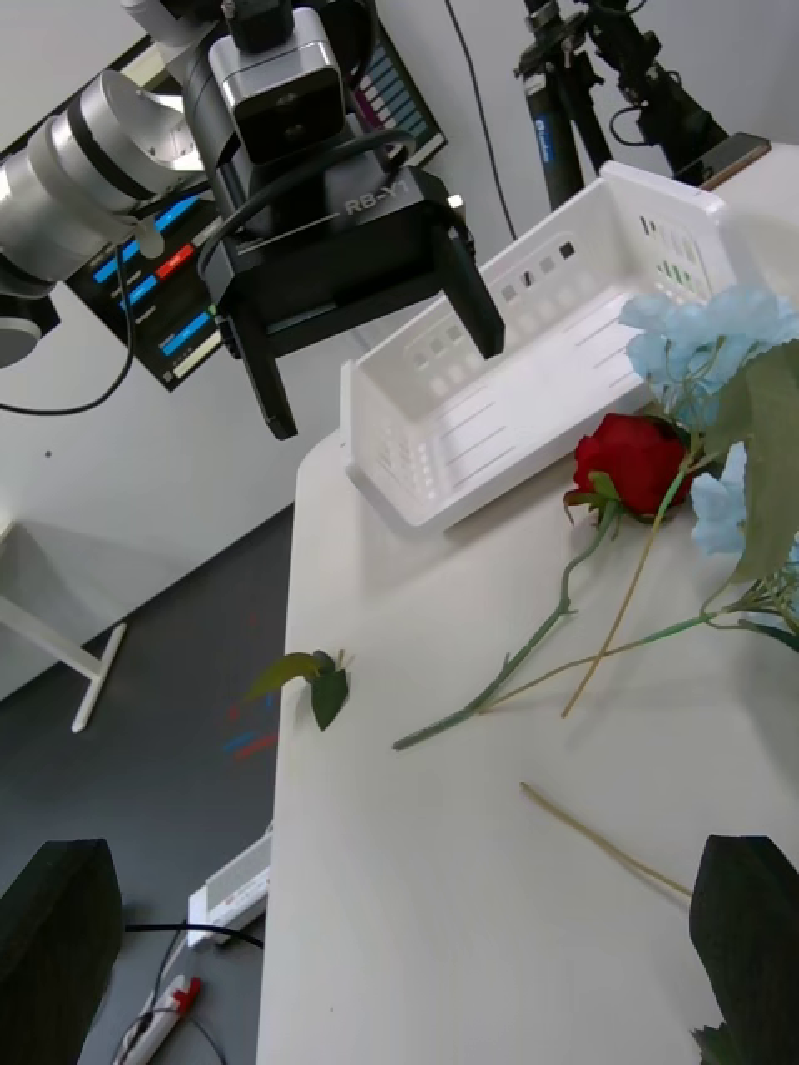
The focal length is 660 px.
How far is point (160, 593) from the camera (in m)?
3.174
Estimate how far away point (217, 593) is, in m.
2.765
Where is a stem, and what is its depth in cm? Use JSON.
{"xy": [611, 508], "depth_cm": 48.7}
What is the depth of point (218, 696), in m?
2.203
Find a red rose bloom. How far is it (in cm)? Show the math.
Position in the image: (641, 463)
Edges: (581, 440), (674, 478)
Span in pixels = √((674 - 581)² + (478 - 440)²) = 100 px
Physical span ≈ 7.3 cm
Depth = focal length × physical span / span in pixels = 660 × 7.3 / 100 = 48.2 cm
